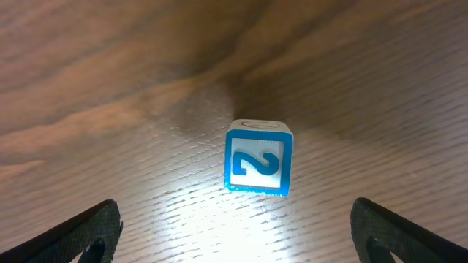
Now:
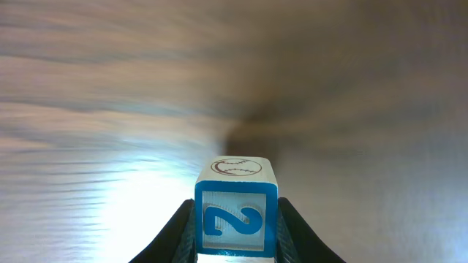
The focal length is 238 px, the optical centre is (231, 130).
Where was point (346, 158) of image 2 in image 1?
[290, 72]
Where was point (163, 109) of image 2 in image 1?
[108, 94]
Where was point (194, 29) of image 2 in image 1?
[104, 11]
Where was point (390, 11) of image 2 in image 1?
out of view
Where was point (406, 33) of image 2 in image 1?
out of view
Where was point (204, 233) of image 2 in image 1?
moved
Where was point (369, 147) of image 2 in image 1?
[308, 53]
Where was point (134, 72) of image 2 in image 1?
[72, 71]
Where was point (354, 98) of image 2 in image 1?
[272, 11]
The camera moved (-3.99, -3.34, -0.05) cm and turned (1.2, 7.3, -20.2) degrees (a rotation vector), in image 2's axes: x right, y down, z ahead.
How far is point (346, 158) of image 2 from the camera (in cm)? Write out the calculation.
Same point in image 1: (290, 72)
Lens distortion: small
Corrected for the turn = (290, 72) rotated by (-1.2, -7.3, 20.2) degrees = (274, 97)
Parallax in x = 274 - 346 = -72 px
Pixels from centre = 274 - 231 = 43 px
Depth = (focal length * move right - pixels from centre * move ahead) / parallax = (238 * (-3.99) - 43 * (-0.05)) / (-72) = (-949.62 - (-2.15)) / (-72) = -947.47 / (-72) = 13.2 cm
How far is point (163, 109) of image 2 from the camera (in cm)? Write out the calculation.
Same point in image 1: (108, 94)
Lens distortion: small
Corrected for the turn = (108, 94) rotated by (-1.2, -7.3, 20.2) degrees = (89, 48)
Parallax in x = 89 - 163 = -74 px
Pixels from centre = 89 - 231 = -142 px
Depth = (focal length * move right - pixels from centre * move ahead) / parallax = (238 * (-3.99) - (-142) * (-0.05)) / (-74) = (-949.62 - 7.1) / (-74) = -956.72 / (-74) = 12.9 cm
